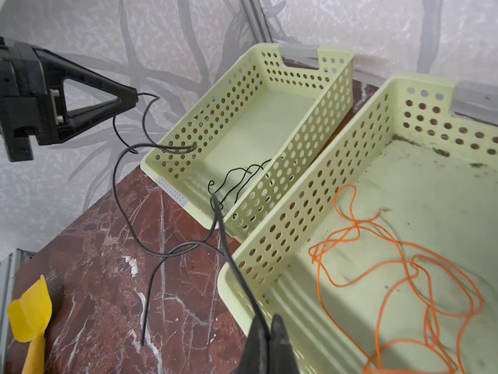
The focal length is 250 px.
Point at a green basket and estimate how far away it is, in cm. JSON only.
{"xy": [272, 112], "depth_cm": 45.7}
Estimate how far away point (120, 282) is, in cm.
37.9
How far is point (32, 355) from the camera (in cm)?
34.2
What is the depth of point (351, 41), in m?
0.433
